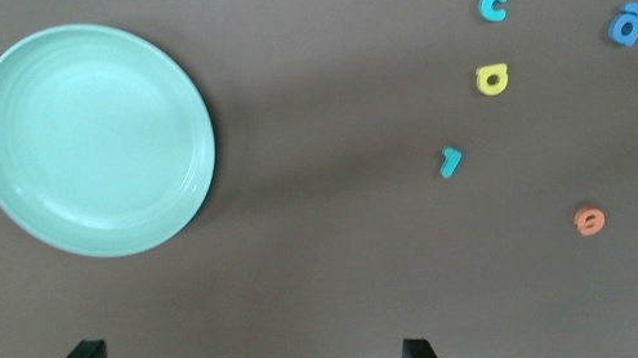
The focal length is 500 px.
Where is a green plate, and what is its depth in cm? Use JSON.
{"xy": [93, 139], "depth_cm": 42.5}
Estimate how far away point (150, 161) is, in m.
0.432
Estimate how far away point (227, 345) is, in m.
0.495
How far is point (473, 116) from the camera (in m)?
0.436
